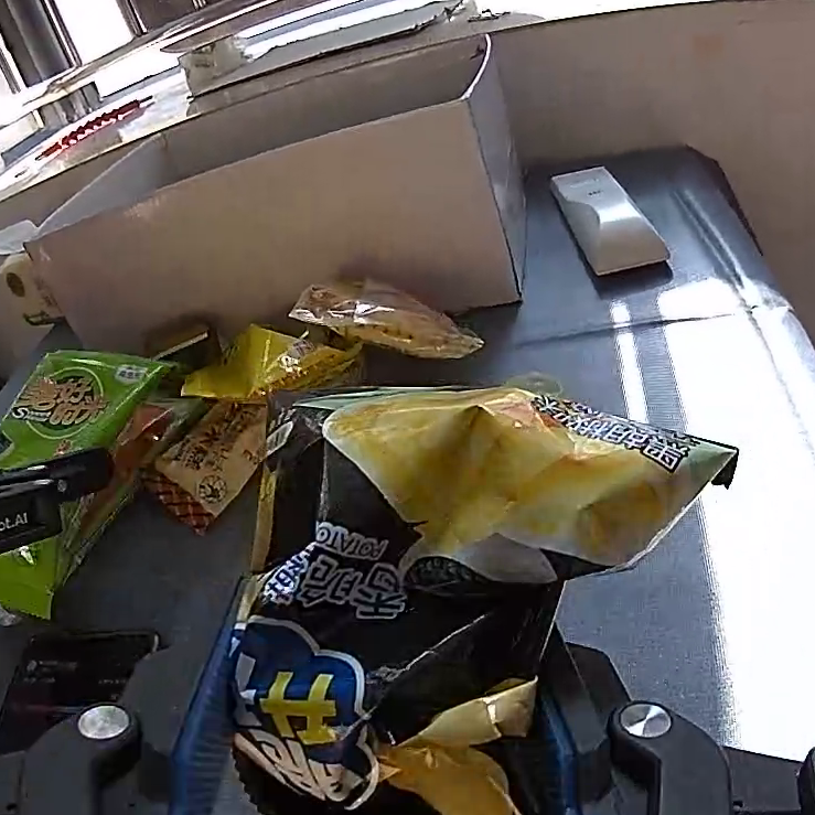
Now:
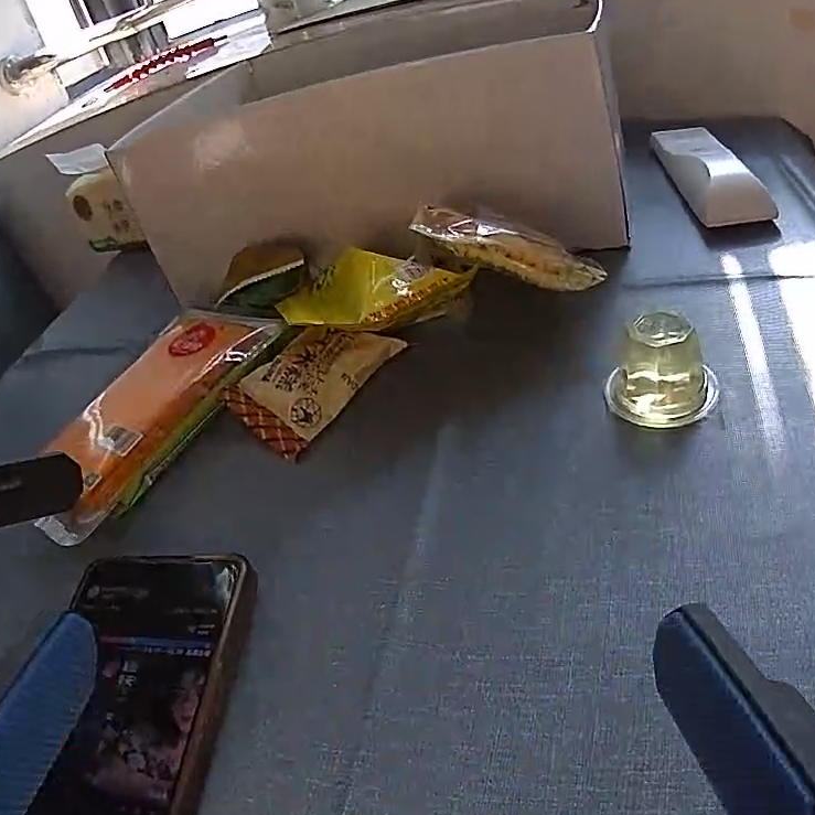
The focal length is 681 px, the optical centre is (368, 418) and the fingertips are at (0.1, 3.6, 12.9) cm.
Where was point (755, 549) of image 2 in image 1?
[623, 587]
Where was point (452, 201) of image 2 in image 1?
[344, 275]
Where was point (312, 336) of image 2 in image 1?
[218, 415]
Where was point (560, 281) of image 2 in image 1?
[439, 351]
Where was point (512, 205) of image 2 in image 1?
[401, 273]
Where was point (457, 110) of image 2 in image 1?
[347, 184]
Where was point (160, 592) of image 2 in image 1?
[88, 665]
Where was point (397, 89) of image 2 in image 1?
[289, 169]
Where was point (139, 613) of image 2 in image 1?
[71, 684]
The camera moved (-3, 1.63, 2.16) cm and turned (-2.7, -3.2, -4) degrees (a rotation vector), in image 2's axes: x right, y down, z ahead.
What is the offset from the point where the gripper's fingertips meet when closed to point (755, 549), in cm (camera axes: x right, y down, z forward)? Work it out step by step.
Match in image 1: (623, 587)
Lens distortion: too large to triangulate
Depth by eye ~ 18.9 cm
Right of the camera ~ 12.4 cm
Down from the camera ~ 4.2 cm
From the fingertips = (right, down, depth) - fingertips = (12.4, 4.2, 18.9) - (0.1, 3.6, 12.9) = (12.3, 0.6, 6.0) cm
Between the fingers? no
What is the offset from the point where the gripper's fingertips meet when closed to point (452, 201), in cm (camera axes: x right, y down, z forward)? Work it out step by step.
Match in image 1: (344, 275)
Lens distortion: too large to triangulate
Depth by eye ~ 34.4 cm
Right of the camera ~ 4.5 cm
Down from the camera ~ -11.5 cm
From the fingertips = (right, down, depth) - fingertips = (4.5, -11.5, 34.4) - (0.1, 3.6, 12.9) = (4.4, -15.1, 21.5) cm
Between the fingers? no
